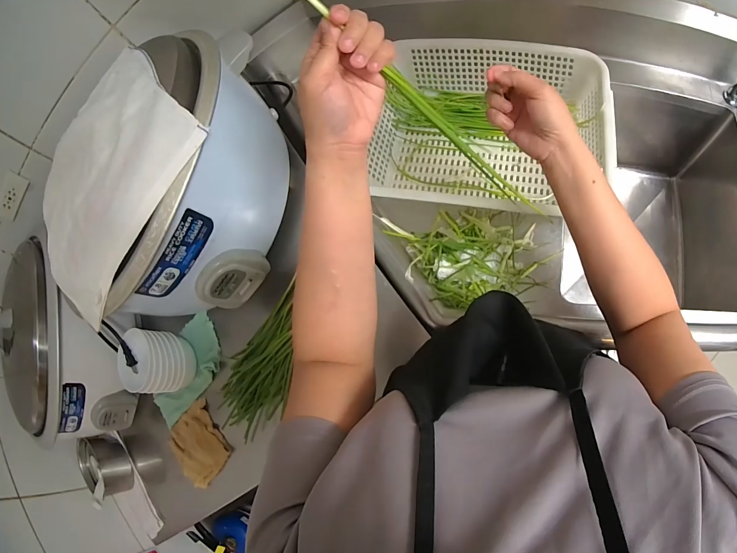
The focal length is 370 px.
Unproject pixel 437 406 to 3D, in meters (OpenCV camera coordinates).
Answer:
(0.048, 0.097, 0.256)

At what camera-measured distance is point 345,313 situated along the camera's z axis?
0.331 meters

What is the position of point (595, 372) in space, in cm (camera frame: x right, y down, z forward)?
(16.8, 7.7, 23.4)

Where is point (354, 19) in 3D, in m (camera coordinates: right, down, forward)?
(-0.021, -0.187, 0.224)

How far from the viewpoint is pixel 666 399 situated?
207 millimetres

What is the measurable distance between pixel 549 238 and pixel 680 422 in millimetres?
387

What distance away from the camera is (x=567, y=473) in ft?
0.598

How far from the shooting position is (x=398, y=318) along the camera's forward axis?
0.537 meters

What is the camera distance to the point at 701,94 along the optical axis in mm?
436

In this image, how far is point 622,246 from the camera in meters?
0.288

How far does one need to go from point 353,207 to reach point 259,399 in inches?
15.46

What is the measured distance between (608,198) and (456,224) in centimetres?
27.4

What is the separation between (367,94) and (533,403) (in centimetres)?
27.1

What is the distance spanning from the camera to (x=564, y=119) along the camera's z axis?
289 millimetres

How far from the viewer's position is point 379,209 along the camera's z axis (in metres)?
0.627

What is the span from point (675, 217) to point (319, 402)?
3.185 feet

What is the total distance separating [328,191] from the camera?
0.295 meters
